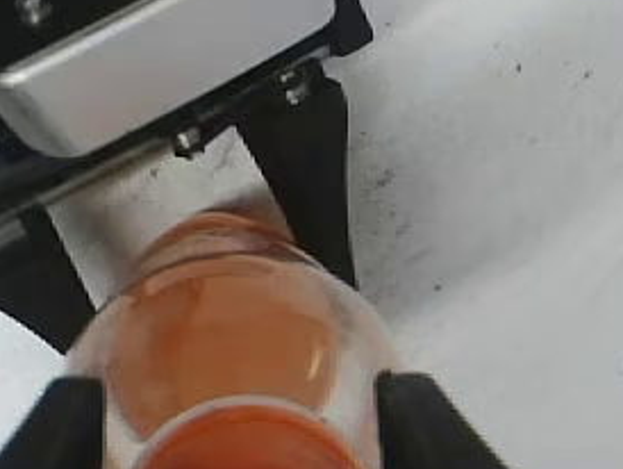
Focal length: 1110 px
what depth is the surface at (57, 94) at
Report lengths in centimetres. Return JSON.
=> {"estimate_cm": 19.2}
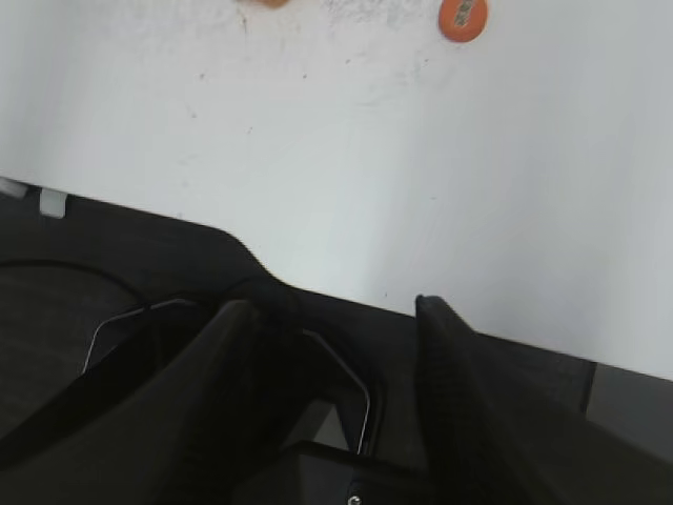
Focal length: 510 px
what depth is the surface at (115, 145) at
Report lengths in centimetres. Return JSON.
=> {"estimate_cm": 33.9}
